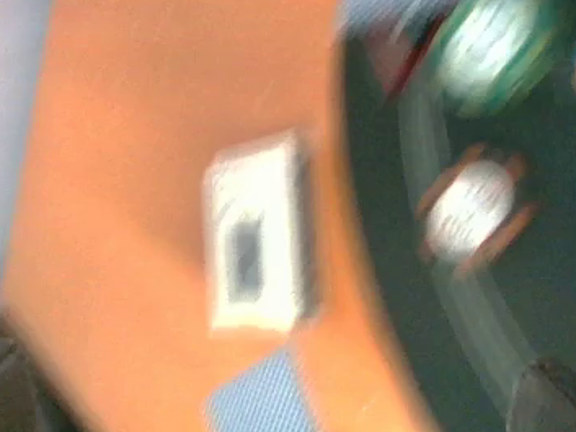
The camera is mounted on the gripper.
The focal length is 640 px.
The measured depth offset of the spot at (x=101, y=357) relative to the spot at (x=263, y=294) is seventeen centimetres.
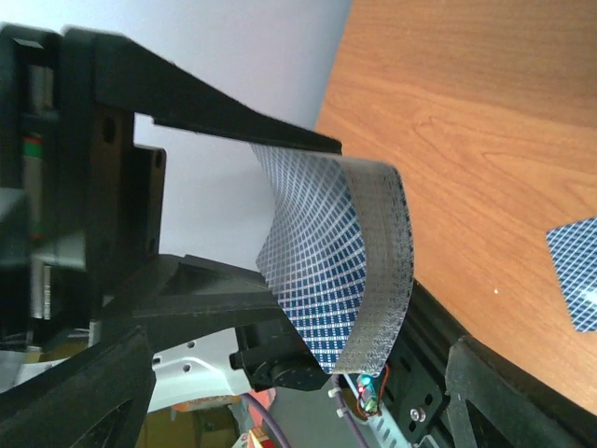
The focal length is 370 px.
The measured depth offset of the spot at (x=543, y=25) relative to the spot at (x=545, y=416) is nineteen centimetres.
